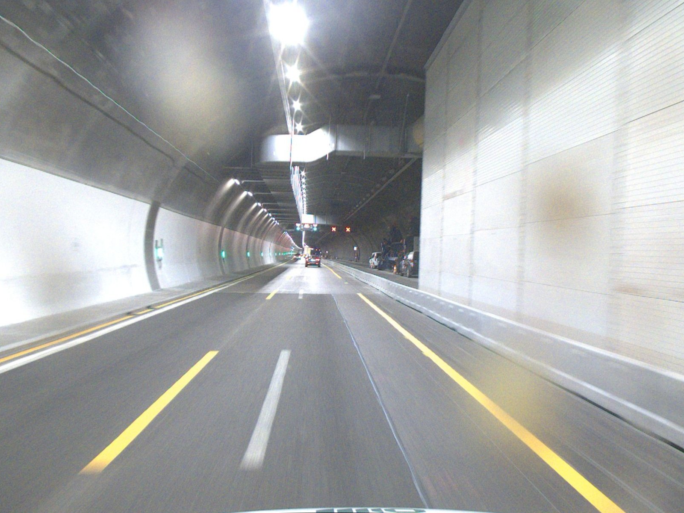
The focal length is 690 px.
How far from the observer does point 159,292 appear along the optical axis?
2411cm

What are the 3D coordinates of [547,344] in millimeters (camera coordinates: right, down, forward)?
(2656, 1086, 8945)

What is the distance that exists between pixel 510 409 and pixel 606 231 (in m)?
3.50

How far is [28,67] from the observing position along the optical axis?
11896 mm

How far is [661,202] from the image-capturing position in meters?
7.78

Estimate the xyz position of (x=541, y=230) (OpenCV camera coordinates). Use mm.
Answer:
(3397, -417, 11790)

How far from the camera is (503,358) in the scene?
33.7 feet

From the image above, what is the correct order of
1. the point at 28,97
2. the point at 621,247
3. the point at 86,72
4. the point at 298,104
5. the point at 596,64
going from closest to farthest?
the point at 621,247 < the point at 596,64 < the point at 28,97 < the point at 86,72 < the point at 298,104

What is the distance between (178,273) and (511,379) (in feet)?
77.6

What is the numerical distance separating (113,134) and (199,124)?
20.8 feet

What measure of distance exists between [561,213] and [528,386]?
385 cm

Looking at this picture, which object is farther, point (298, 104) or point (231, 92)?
point (298, 104)

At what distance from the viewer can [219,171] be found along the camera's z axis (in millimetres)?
32636

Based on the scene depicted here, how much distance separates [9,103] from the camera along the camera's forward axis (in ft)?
39.5

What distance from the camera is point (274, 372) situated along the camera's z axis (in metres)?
8.84

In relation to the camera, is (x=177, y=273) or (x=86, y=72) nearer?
(x=86, y=72)

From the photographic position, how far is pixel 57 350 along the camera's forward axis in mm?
10741

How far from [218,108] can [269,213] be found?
4566 cm

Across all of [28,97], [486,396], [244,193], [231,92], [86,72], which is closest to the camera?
[486,396]

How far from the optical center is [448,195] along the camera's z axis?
66.4 ft

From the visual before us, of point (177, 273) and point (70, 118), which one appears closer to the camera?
point (70, 118)

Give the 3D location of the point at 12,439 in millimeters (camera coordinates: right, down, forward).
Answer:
(-2747, 1449, 5725)

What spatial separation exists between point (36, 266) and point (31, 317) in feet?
4.47
